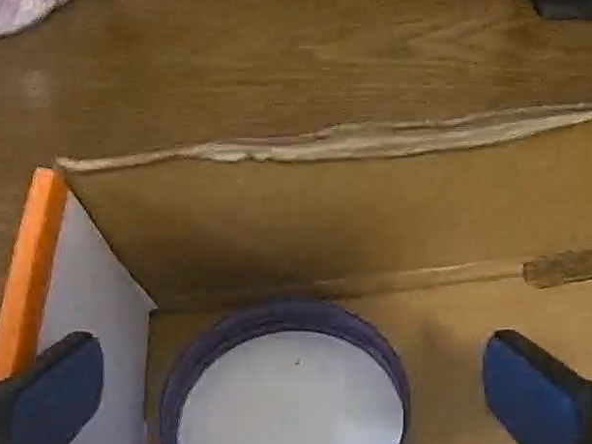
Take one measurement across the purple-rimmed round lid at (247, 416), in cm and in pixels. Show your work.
Physical size ~ 7.0 cm
Endpoints: (158, 413), (409, 423)
Apparent size = sqrt((409 - 158)**2 + (423 - 413)**2) = 251 px
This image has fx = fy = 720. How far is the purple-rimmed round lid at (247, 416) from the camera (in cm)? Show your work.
Distance = focal length * physical size / apparent size = 720 * 7.0 / 251 = 20.1 cm
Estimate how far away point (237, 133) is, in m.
0.292
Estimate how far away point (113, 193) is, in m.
0.189
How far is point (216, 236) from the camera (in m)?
0.205
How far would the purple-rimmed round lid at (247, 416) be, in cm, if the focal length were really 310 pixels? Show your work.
Distance = focal length * physical size / apparent size = 310 * 7.0 / 251 = 8.6 cm
